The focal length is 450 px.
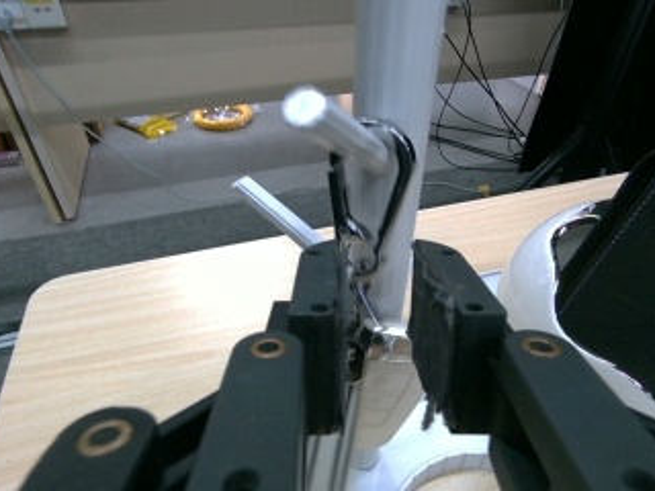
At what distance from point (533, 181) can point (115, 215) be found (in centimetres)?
147.3

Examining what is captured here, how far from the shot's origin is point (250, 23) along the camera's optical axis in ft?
4.26

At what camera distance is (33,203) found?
163.2cm

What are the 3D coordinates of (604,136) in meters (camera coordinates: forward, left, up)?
(1.312, -0.841, 0.332)

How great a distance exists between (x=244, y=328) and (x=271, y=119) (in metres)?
2.13

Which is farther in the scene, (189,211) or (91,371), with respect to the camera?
(189,211)

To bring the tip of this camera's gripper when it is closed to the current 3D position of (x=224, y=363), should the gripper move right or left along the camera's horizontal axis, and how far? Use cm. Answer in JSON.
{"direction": "left", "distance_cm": 8.1}

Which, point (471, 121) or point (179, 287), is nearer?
point (179, 287)

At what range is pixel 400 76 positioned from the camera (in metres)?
0.11

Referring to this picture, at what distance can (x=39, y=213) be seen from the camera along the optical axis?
158.3cm

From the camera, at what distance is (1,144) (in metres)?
1.81

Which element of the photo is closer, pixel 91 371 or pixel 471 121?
pixel 91 371

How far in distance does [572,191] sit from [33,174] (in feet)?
4.99

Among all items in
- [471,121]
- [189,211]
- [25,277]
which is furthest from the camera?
[471,121]

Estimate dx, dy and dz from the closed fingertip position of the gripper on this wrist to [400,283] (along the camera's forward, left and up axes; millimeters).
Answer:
(18, -8, -4)

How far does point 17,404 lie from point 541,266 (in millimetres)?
312

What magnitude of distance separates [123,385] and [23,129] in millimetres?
1349

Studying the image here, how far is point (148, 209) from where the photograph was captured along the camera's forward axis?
5.424 feet

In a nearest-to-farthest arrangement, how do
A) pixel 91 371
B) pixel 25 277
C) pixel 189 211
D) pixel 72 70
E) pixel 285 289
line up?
pixel 91 371 < pixel 285 289 < pixel 72 70 < pixel 25 277 < pixel 189 211

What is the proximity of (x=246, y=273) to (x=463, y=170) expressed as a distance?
1620mm

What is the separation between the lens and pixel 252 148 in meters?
2.05

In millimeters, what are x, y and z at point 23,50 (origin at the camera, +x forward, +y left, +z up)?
(1194, 804, 518)

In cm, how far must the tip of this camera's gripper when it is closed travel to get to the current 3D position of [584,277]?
13.9

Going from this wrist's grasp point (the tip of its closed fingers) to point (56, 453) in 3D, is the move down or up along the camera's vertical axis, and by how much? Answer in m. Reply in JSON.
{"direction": "down", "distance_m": 0.017}

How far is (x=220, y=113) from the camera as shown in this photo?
2.23 metres

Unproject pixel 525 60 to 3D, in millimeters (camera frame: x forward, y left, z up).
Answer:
(1629, -738, 693)

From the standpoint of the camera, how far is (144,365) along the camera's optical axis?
295 millimetres
